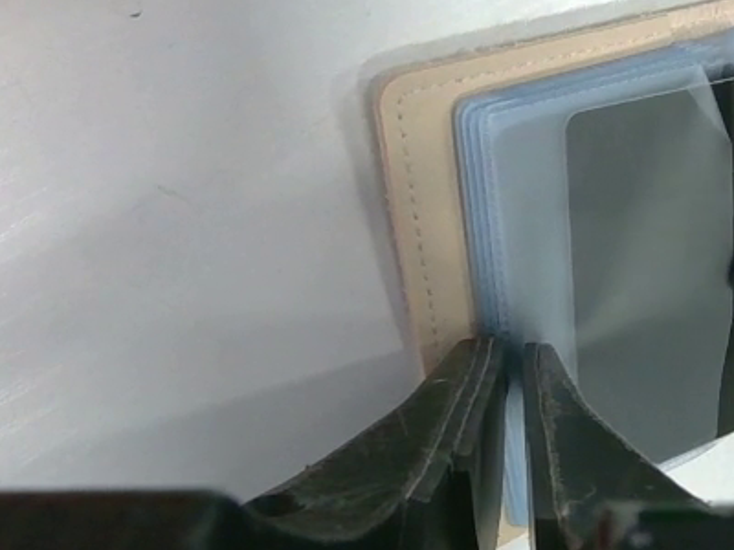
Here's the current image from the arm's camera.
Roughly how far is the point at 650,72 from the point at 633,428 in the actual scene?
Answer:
Around 7.6cm, point to point.
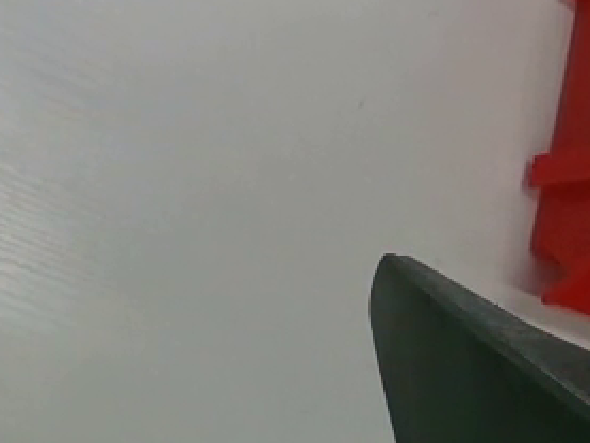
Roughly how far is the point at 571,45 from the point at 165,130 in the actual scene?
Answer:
Around 19.4cm, point to point.
